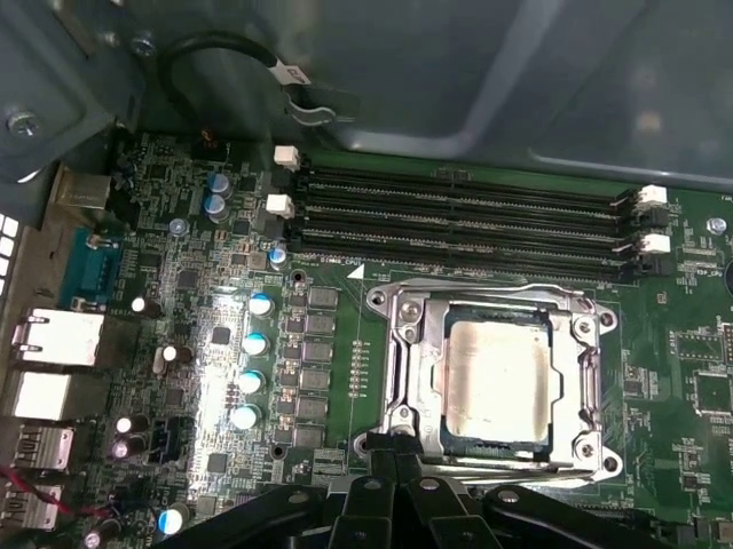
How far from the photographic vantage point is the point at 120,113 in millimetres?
144

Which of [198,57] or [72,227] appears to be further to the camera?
[72,227]

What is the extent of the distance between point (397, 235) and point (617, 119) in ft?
0.30

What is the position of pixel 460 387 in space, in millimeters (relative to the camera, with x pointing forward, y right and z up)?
(170, 36, -40)

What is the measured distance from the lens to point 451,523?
89 millimetres

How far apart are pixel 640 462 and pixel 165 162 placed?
227mm

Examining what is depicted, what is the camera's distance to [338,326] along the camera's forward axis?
17.9cm

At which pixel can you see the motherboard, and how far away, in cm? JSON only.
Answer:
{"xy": [229, 343], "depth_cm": 17.5}

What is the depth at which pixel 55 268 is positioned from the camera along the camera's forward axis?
0.16 meters

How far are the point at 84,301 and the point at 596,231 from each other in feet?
0.68

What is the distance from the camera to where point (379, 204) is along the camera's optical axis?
7.40 inches

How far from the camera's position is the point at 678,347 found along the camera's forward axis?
18.6 cm

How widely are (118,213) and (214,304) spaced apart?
0.160 feet

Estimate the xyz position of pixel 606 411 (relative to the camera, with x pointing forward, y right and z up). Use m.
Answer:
(0.179, 0.096, -0.052)

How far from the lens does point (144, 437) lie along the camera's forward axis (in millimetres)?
163

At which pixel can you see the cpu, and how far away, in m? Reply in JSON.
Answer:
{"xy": [494, 383], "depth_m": 0.171}

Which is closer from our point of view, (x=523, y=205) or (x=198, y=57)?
(x=198, y=57)

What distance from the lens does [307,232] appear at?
184mm
